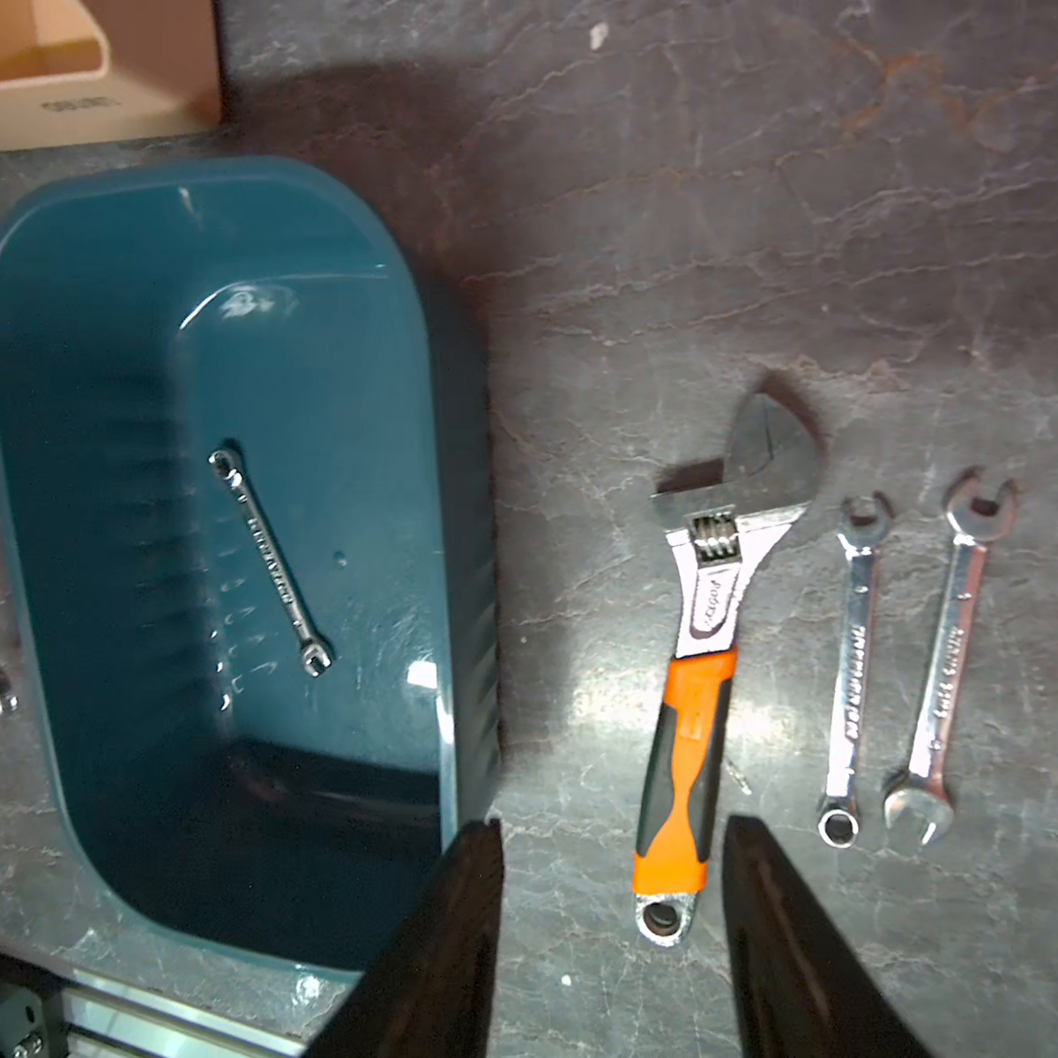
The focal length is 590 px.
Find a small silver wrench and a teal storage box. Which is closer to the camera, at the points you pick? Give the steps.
Small silver wrench: pixel (981, 519), depth ≈ 19.0 cm
Teal storage box: pixel (205, 306), depth ≈ 24.3 cm
Depths: 19.0 < 24.3
Closer: small silver wrench
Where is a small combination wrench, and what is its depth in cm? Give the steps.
Location: (864, 531)
Edges: (831, 845), (867, 497)
Size in pixels = √((867 - 831)² + (845 - 497)²) = 350 px
Actual size ≈ 12.3 cm
Distance = focal length · actual size / size in pixels = 590 · 12.3 / 350 = 20.7 cm
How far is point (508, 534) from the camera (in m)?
0.234
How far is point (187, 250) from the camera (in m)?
0.217
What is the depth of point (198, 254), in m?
0.222
